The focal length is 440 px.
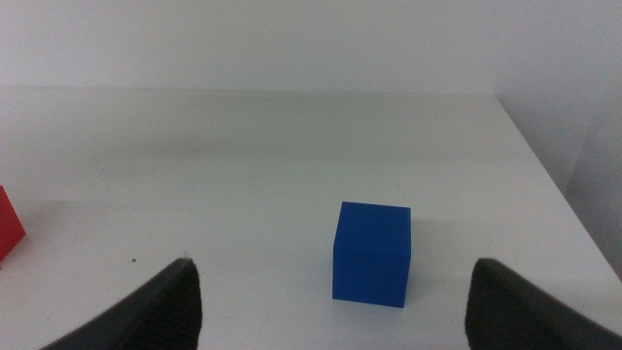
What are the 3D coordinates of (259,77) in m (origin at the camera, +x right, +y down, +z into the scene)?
(-0.074, -0.139, 0.631)

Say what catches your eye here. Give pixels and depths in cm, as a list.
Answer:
- blue cube [372,254]: 27.9 cm

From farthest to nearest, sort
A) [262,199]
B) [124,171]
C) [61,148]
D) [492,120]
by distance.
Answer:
[492,120] > [61,148] > [124,171] > [262,199]

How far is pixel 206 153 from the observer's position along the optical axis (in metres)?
0.48

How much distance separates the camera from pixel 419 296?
319 millimetres

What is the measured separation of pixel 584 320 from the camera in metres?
0.09

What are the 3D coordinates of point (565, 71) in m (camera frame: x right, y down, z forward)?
(0.342, -0.139, 0.596)

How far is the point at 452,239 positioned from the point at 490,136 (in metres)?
0.21

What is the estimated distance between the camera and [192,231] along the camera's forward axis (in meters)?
0.37

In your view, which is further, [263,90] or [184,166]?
[263,90]

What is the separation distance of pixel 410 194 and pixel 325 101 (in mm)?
229

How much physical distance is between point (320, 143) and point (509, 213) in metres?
0.21

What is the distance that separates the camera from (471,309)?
0.12 metres

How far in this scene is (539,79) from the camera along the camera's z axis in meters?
0.60

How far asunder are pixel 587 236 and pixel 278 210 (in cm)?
26.3

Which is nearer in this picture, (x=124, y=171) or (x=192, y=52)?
(x=124, y=171)

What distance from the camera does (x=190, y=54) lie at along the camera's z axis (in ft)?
2.03

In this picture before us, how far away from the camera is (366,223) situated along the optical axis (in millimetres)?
299
